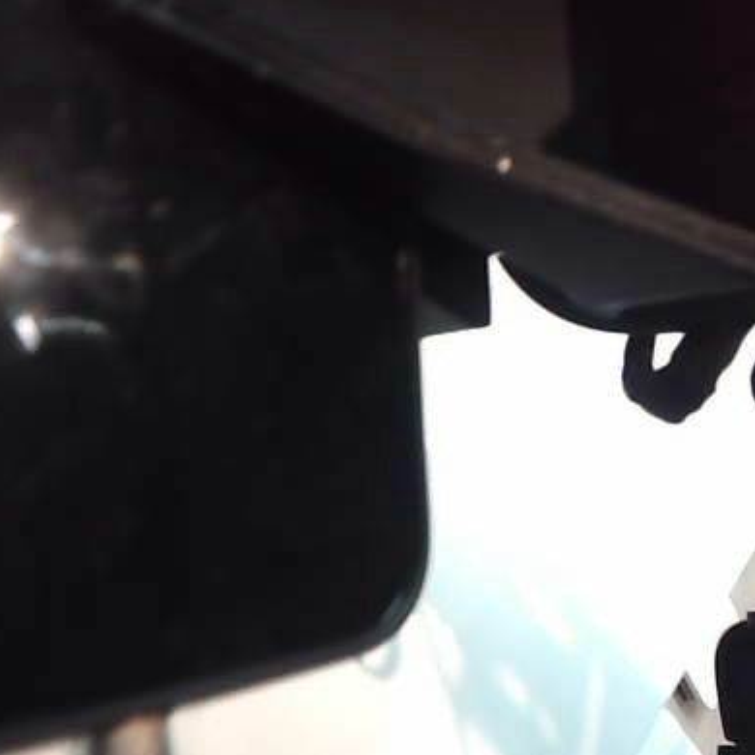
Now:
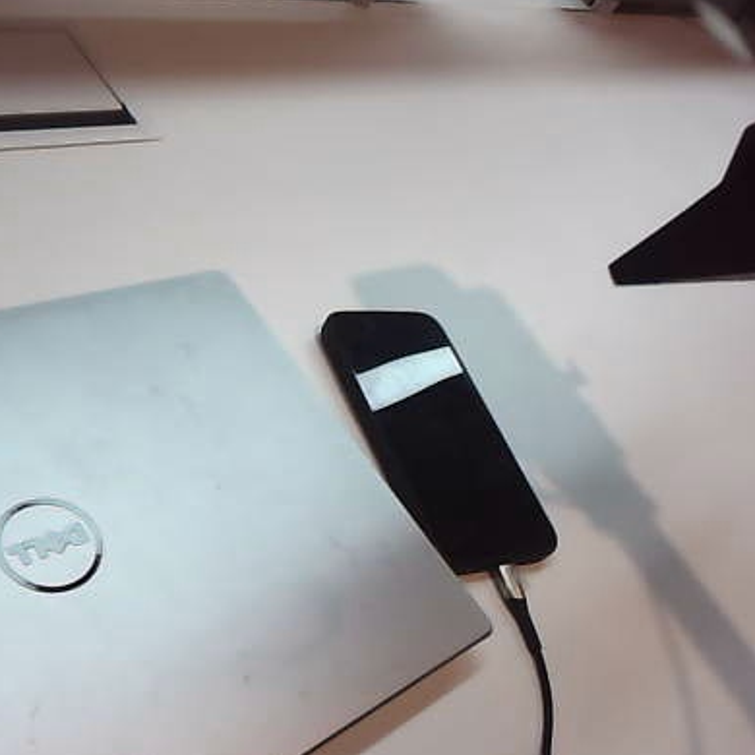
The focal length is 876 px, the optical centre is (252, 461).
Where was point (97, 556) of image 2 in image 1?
out of view
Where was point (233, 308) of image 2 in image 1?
out of view
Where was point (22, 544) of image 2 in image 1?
out of view
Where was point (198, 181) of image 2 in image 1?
out of view
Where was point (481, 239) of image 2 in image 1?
out of view
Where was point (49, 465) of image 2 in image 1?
out of view
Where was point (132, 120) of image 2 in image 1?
out of view
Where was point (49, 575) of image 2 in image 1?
out of view
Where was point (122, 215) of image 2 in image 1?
out of view
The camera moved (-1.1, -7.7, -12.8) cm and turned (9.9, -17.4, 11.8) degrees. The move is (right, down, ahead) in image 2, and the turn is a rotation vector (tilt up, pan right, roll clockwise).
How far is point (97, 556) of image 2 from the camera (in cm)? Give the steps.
In image 1: out of view, so can't triangulate
Depth by eye ≈ 33.4 cm
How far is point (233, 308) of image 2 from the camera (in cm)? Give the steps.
In image 1: out of view, so can't triangulate
Depth by eye ≈ 44.9 cm
